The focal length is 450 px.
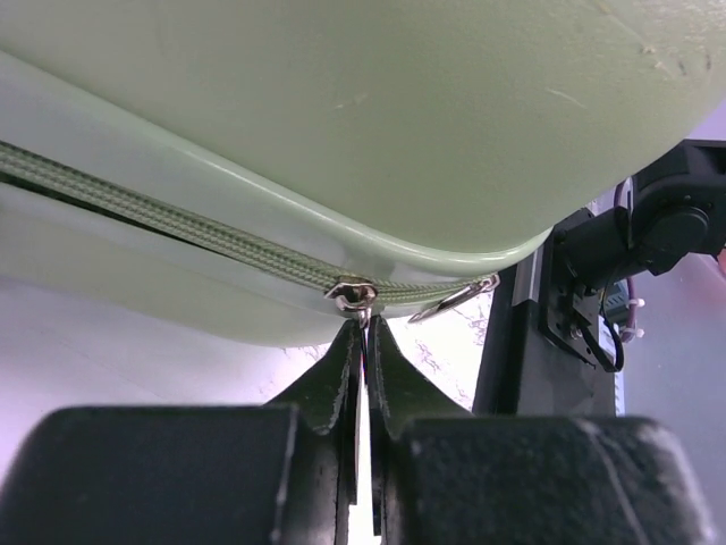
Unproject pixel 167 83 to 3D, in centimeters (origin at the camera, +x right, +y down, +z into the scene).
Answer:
(-3.6, -3.4, 7.9)

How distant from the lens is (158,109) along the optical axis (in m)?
0.083

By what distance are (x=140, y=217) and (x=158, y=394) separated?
0.116 m

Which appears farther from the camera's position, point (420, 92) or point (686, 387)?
point (686, 387)

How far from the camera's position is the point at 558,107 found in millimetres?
81

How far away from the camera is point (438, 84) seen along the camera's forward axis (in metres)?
0.078

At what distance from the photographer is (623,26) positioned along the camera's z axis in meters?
0.071

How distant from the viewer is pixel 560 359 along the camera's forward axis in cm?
36.8

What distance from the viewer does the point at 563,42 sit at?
0.072 metres

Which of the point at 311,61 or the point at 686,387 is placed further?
the point at 686,387

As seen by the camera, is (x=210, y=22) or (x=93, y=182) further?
(x=93, y=182)

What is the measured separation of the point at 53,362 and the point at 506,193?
18.3cm

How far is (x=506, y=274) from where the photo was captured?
391mm

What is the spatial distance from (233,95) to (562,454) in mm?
77

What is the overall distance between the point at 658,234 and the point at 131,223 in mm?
355

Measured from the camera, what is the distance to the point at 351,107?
82 millimetres

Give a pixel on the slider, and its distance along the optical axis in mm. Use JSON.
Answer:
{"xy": [354, 294], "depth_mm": 126}

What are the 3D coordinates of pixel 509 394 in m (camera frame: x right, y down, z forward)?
(0.103, 0.088, 0.325)
